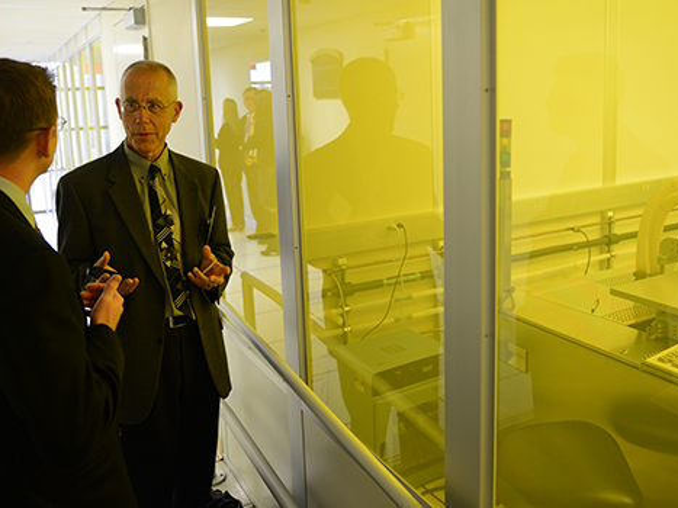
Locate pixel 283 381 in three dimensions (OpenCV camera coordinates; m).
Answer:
(-0.21, 0.48, 2.40)

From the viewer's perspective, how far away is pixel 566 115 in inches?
49.7

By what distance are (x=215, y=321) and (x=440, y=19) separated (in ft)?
4.35

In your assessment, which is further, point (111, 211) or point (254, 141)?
point (254, 141)

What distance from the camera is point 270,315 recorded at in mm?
2626

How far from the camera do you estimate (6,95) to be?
1248 mm

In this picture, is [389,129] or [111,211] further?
[111,211]

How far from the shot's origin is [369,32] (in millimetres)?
1656

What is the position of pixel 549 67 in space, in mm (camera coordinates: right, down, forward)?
(401, -356, 1226)

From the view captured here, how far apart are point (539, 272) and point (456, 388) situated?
0.32 meters

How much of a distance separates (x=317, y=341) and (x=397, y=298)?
1.92 ft

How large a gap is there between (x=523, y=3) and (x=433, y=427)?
98 centimetres

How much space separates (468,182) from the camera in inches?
49.9

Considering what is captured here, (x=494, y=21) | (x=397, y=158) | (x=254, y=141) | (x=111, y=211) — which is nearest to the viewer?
(x=494, y=21)

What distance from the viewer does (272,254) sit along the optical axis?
2556 millimetres

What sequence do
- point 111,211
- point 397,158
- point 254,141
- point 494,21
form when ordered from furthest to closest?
point 254,141
point 111,211
point 397,158
point 494,21

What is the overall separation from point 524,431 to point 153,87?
5.12 feet

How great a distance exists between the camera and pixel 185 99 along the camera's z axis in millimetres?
3479

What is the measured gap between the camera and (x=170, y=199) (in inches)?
86.1

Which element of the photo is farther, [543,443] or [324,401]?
[324,401]

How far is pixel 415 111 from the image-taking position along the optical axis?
1.49 metres

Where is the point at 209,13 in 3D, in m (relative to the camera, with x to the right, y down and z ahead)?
(-0.59, -1.10, 2.92)

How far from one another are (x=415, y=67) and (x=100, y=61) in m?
6.97
